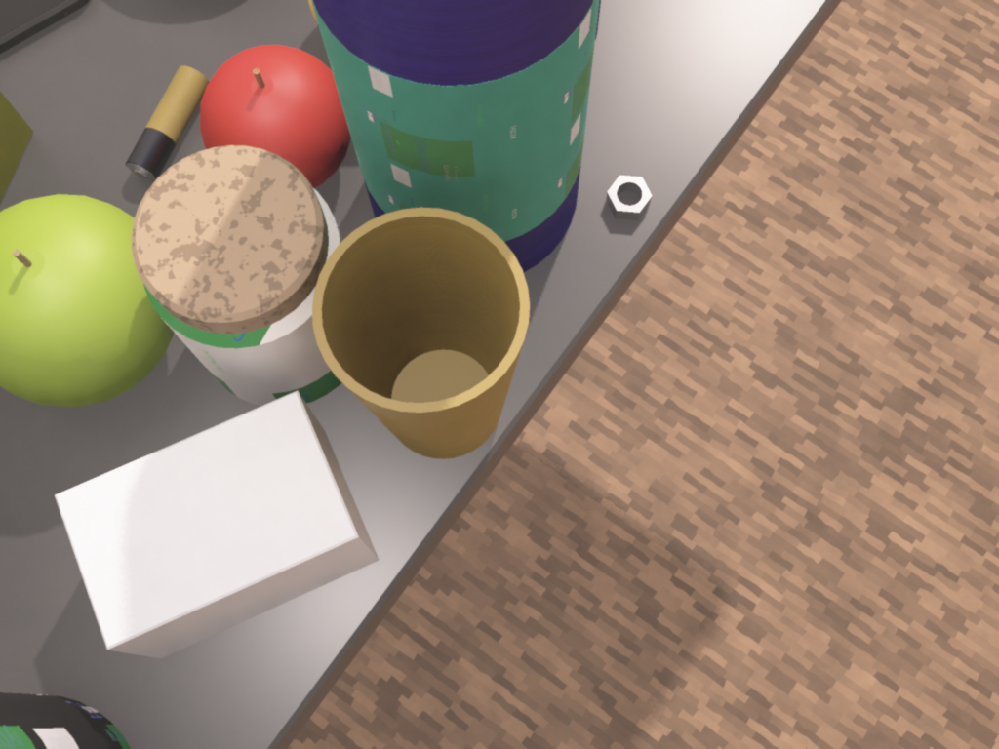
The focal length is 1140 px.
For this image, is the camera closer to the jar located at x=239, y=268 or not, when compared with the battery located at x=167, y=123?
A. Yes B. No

A.

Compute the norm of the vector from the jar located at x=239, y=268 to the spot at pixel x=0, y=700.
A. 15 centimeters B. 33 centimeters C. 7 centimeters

A.

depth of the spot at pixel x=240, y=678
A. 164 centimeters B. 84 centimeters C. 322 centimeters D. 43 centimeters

D.

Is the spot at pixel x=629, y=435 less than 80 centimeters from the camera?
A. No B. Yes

A.

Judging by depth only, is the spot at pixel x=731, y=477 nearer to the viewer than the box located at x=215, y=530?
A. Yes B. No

B.

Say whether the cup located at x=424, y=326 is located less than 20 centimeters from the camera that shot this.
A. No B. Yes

A.

